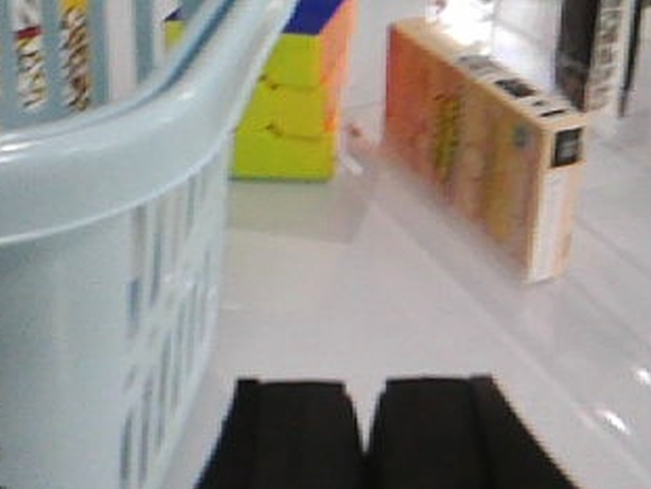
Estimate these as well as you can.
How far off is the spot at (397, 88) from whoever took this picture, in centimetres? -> About 58.1 centimetres
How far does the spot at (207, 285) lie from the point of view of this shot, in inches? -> About 15.8 inches
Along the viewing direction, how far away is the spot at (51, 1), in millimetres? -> About 403 millimetres
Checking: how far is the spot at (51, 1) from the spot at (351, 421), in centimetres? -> About 33.8 centimetres
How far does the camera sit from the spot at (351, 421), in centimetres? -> About 10.5 centimetres
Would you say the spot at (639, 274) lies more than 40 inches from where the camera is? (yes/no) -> No
